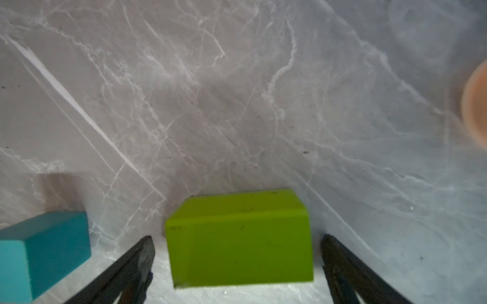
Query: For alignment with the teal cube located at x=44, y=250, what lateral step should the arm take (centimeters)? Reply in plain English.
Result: It comes to 9.6 centimeters to the left.
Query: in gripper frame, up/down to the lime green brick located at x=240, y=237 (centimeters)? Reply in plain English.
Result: You need 2.5 centimeters up.
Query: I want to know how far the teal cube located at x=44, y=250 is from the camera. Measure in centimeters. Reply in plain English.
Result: The teal cube located at x=44, y=250 sits about 8.5 centimeters away.
